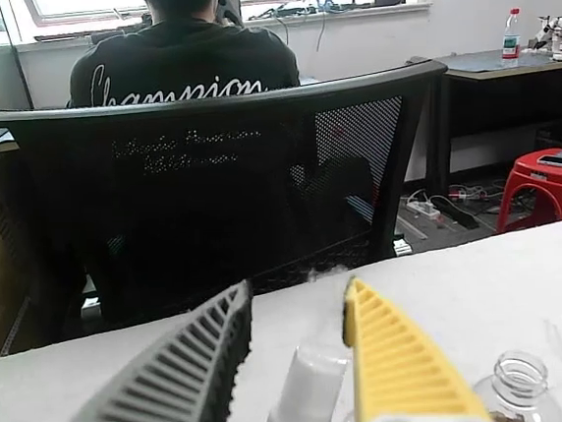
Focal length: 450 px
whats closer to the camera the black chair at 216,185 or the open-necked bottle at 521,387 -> the open-necked bottle
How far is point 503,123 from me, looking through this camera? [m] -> 2.065 meters
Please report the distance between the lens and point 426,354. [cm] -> 9.5 centimeters
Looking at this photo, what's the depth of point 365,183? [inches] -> 21.3 inches
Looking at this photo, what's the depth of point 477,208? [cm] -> 203.2 centimeters
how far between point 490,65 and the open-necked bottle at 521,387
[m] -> 1.920 meters
